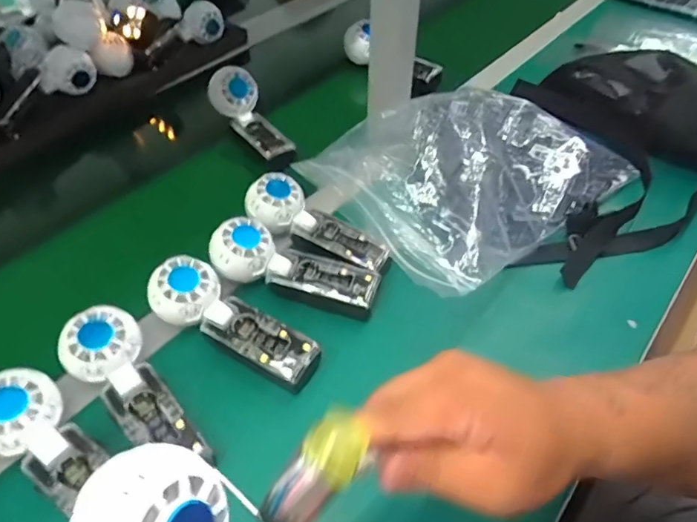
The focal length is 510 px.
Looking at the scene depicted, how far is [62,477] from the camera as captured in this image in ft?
1.206

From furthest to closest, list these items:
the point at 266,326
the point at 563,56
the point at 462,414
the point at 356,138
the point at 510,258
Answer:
the point at 563,56 → the point at 356,138 → the point at 510,258 → the point at 266,326 → the point at 462,414

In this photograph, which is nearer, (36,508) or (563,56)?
(36,508)

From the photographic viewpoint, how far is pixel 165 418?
0.401m

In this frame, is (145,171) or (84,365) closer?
(84,365)

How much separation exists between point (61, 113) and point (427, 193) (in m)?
0.570

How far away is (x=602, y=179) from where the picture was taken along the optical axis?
0.613 meters

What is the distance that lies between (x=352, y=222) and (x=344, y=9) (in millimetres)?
843

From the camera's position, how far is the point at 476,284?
44.8 centimetres

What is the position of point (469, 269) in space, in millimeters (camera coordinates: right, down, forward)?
(110, 8, 464)

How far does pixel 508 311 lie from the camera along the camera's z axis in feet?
1.627

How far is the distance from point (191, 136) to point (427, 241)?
623mm

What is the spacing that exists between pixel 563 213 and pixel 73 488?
0.532m

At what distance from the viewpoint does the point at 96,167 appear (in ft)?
2.669

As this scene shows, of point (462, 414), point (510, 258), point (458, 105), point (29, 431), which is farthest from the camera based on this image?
point (458, 105)

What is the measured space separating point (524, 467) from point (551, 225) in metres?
0.366

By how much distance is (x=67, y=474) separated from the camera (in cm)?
36.9

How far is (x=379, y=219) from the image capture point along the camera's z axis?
506 mm

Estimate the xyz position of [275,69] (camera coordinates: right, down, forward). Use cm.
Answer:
(-13.7, -35.7, 94.2)

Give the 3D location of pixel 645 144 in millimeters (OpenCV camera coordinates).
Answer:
(378, -148, 651)

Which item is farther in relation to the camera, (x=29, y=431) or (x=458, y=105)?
(x=458, y=105)

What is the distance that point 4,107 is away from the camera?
649 mm

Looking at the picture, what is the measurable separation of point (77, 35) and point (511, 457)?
779mm
